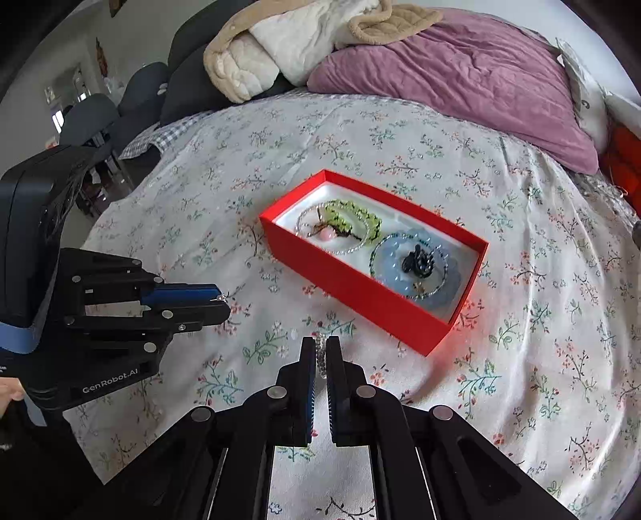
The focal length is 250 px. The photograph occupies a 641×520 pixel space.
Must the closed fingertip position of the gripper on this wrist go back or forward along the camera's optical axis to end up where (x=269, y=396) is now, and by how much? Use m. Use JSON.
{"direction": "back", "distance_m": 0.054}

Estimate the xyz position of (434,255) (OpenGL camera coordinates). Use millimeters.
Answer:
(91, 21, -183)

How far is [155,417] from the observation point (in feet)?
0.51

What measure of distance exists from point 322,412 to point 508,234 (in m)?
0.28

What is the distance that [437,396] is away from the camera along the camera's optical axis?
15.3cm

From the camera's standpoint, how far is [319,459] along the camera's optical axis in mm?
138

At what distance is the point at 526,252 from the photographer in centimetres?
21.1

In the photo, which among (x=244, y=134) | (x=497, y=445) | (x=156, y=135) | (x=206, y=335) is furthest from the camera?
(x=156, y=135)

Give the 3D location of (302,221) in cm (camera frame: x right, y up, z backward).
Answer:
(-1.7, 5.5, -22.2)

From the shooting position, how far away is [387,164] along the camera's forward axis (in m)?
0.31

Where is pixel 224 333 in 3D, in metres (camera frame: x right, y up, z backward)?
(-0.087, -0.046, -0.205)

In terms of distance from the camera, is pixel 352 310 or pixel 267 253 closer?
pixel 352 310

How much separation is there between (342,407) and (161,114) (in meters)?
1.13

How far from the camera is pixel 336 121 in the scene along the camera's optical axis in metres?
0.36

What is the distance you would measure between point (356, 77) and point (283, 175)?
1.340 feet

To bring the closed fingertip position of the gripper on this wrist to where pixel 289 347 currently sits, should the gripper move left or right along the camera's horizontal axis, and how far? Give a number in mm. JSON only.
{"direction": "left", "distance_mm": 27}

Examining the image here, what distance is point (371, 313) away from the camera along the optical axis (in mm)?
186

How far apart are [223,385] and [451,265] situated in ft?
0.68

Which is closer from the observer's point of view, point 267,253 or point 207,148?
point 267,253

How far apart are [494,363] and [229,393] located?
21.6cm

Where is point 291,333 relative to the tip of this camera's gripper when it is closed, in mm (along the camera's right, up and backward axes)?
(-25, -5, -68)

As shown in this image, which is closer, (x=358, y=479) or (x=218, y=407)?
(x=358, y=479)

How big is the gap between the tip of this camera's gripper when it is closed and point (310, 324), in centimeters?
7.1

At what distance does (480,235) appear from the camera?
0.23m

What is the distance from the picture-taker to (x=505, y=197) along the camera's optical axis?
25.4 cm

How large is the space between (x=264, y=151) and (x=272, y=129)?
6.6cm

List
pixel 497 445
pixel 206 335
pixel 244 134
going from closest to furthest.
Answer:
pixel 497 445
pixel 206 335
pixel 244 134
